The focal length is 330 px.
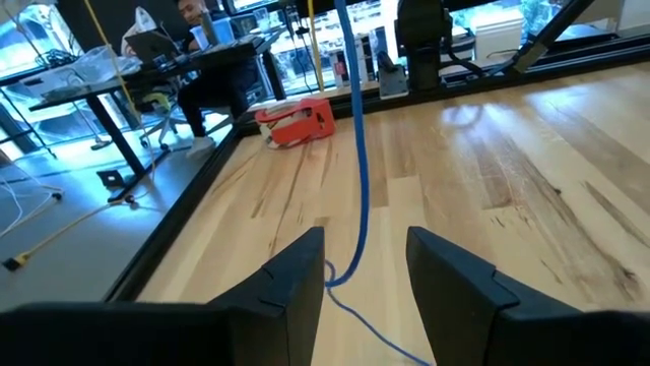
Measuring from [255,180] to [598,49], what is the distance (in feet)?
2.024

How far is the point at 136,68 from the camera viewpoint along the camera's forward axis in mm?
2103

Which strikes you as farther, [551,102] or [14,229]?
[14,229]

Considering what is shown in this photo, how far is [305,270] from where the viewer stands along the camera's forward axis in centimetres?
7.2

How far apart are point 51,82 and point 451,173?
277.5cm

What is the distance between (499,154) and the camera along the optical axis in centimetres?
40.9

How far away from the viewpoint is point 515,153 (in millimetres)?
403

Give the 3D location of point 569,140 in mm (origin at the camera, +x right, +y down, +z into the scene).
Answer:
(294, -56, 397)

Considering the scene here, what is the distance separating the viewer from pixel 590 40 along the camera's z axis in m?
0.583

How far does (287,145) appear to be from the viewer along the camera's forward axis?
57.0cm

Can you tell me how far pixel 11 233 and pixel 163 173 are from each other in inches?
46.77

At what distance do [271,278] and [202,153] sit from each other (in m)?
3.108

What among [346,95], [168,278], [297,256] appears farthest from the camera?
[346,95]

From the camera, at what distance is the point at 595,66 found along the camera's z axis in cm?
52.9

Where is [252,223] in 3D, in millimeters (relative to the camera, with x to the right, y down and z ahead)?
(-95, 46, 416)

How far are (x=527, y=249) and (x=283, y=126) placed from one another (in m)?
0.393

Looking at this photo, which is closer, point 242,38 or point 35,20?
point 242,38

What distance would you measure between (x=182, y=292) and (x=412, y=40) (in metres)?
0.487

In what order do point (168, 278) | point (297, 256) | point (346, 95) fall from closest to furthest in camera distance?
1. point (297, 256)
2. point (168, 278)
3. point (346, 95)

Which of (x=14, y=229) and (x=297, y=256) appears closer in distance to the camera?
(x=297, y=256)

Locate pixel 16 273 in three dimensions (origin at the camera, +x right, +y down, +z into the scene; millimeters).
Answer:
(-1954, 549, 2047)

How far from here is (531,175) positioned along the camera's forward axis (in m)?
0.362

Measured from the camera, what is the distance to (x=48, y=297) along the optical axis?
5.808 feet
